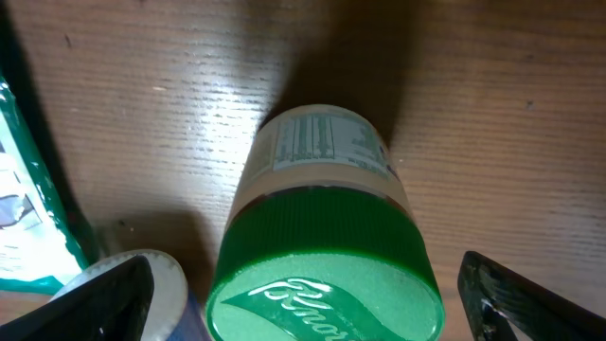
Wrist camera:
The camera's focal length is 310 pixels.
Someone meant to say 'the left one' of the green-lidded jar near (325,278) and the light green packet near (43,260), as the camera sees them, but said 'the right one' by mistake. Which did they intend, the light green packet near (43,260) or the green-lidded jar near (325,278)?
the light green packet
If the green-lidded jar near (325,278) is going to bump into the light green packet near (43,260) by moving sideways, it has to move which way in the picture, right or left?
left
